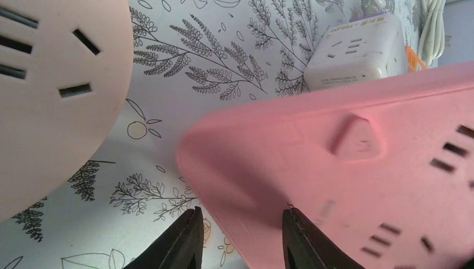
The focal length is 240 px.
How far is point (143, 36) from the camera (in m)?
0.10
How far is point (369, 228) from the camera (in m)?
0.10
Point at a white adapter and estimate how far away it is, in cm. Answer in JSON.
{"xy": [359, 54], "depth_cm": 16.0}
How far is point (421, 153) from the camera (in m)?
0.07
